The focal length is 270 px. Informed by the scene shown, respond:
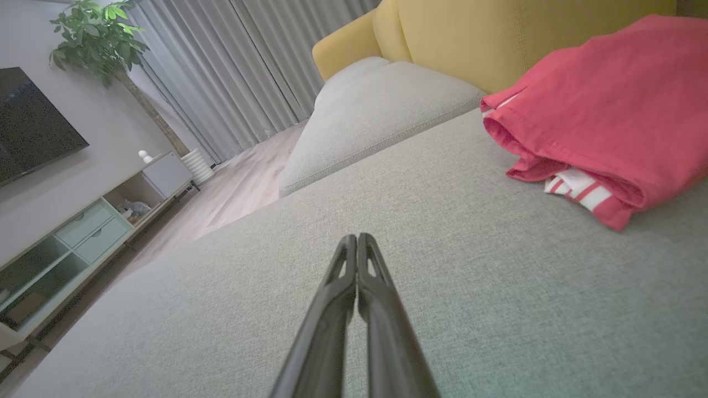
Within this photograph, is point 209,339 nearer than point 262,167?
Yes

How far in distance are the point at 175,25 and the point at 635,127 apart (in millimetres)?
4137

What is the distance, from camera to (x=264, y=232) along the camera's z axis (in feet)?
1.196

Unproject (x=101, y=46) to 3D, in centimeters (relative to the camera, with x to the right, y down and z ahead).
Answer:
(-230.2, -159.7, 235.1)

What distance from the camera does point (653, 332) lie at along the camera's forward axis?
0.399 ft

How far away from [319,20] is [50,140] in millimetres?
2705

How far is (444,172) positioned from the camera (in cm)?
28.3

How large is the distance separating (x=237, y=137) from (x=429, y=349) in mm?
4031

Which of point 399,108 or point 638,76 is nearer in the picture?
point 638,76

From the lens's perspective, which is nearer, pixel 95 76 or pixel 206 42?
pixel 95 76

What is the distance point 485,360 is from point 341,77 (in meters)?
2.181

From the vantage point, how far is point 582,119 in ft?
0.627

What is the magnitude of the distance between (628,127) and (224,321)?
1.163 ft

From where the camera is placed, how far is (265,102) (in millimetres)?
3432

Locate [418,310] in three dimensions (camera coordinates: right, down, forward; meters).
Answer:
(0.042, 0.059, 0.179)

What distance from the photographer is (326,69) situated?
2.524 metres

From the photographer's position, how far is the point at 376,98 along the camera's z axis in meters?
0.795

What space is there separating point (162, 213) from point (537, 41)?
331.2 centimetres

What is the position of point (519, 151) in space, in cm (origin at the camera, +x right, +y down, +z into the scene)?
(13.2, -5.6, 21.6)

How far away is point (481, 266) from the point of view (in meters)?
0.183

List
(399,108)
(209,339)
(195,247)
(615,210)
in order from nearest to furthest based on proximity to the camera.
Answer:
1. (615,210)
2. (209,339)
3. (195,247)
4. (399,108)

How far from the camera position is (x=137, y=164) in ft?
8.692

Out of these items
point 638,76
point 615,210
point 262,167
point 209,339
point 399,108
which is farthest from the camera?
point 262,167
